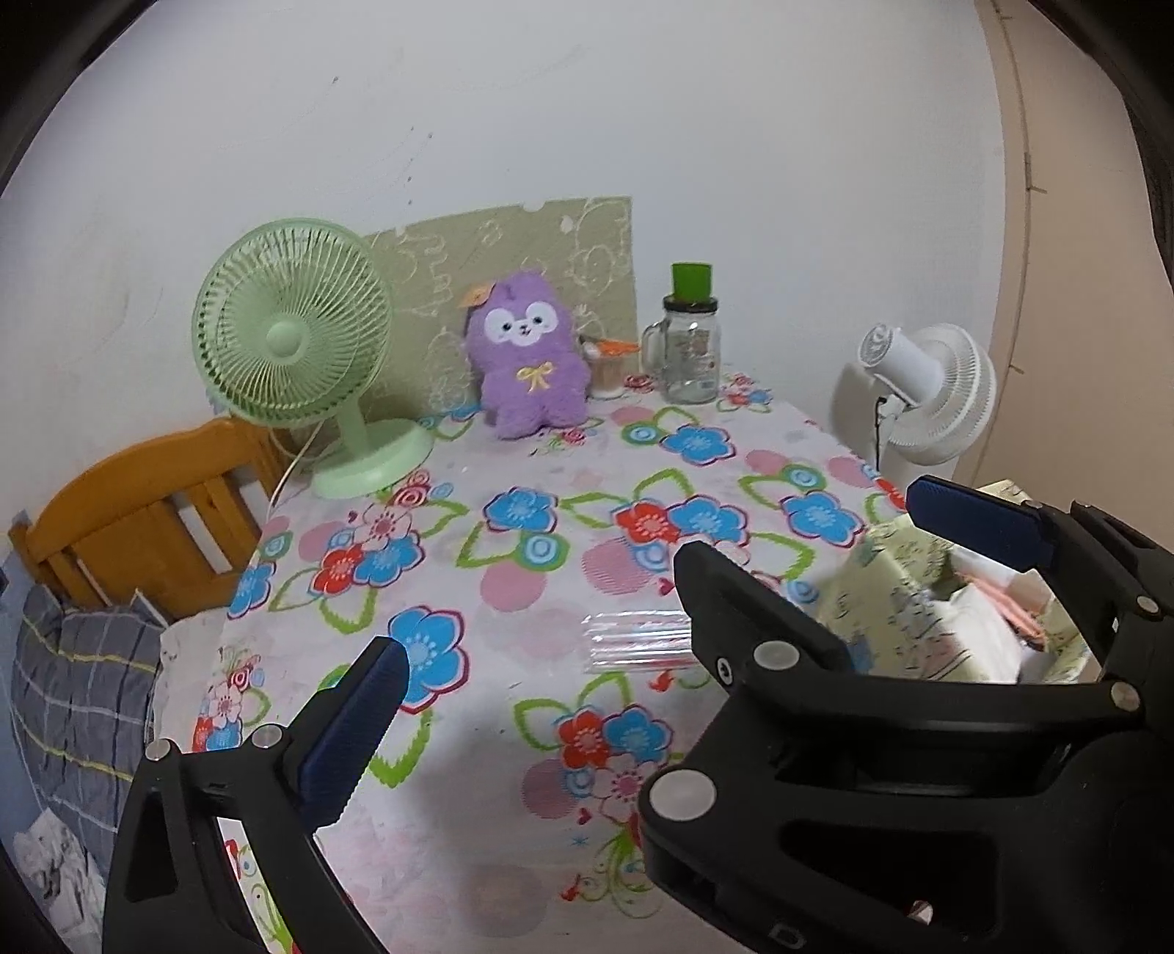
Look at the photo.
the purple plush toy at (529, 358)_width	13.6 centimetres
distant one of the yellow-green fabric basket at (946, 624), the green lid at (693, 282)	The green lid
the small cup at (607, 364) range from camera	58.3 centimetres
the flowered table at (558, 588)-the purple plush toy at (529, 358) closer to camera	The flowered table
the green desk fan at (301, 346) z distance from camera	32.8 centimetres
